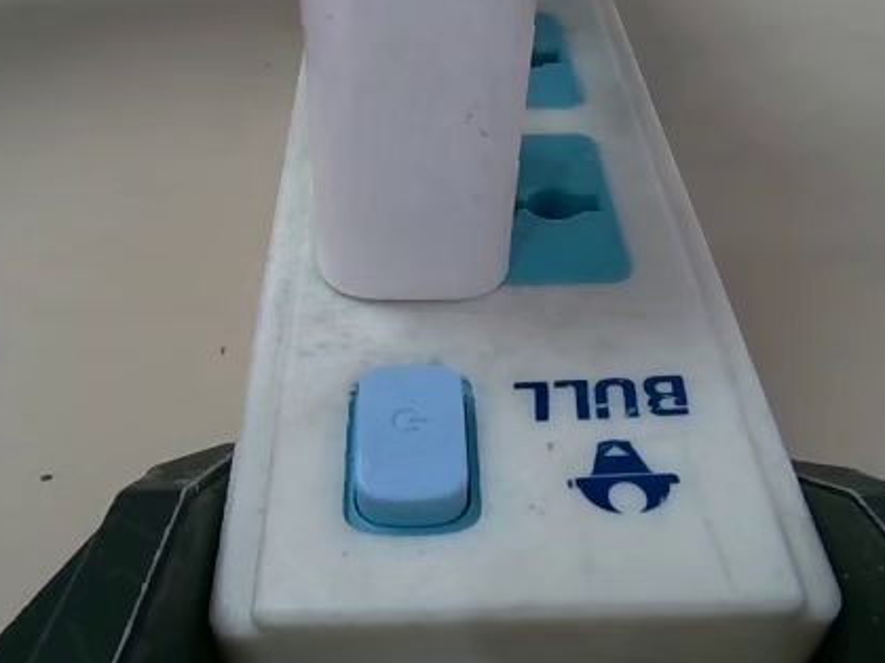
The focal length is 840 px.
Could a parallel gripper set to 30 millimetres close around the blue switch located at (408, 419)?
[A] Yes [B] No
A
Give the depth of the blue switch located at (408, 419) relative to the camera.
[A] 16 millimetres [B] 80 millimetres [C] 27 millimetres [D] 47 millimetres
B
